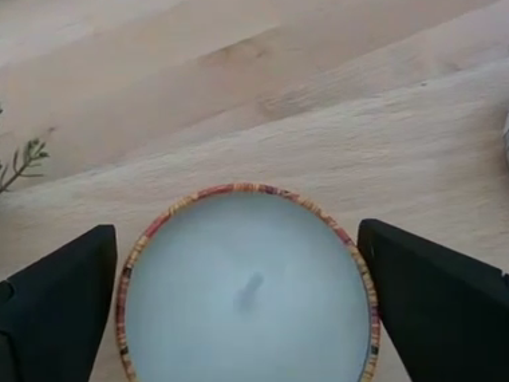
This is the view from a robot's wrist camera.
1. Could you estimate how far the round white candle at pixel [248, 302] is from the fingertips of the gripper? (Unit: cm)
1.7 centimeters
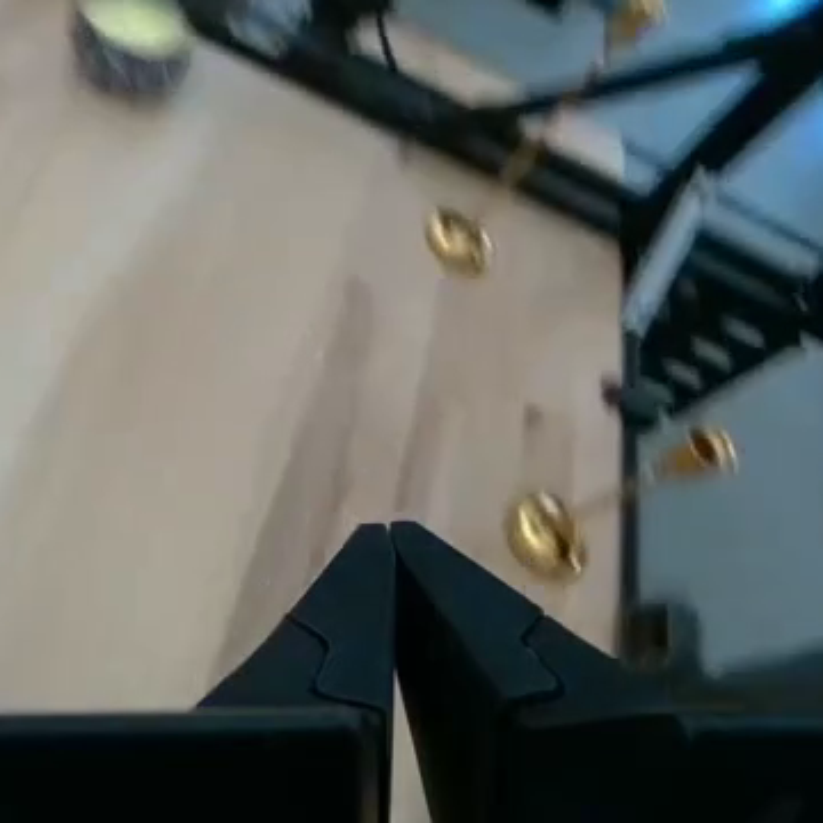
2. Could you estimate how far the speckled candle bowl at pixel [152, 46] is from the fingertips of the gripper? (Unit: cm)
35.8 centimeters
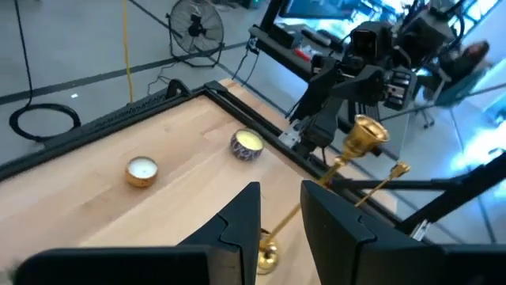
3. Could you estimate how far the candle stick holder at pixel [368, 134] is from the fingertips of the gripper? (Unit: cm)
13.2 centimeters
